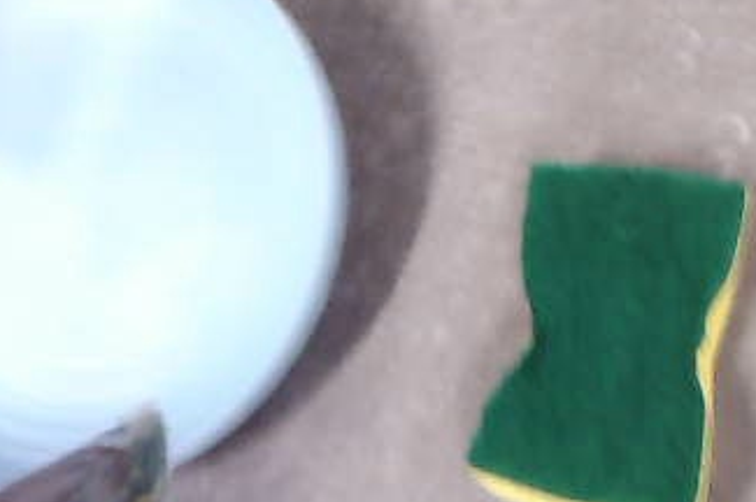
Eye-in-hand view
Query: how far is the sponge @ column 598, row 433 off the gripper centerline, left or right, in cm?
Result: 2.9cm to the right.
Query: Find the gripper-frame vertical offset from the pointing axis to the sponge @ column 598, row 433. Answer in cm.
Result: 8.3cm down.
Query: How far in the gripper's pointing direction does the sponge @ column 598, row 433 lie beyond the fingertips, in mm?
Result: 136mm.
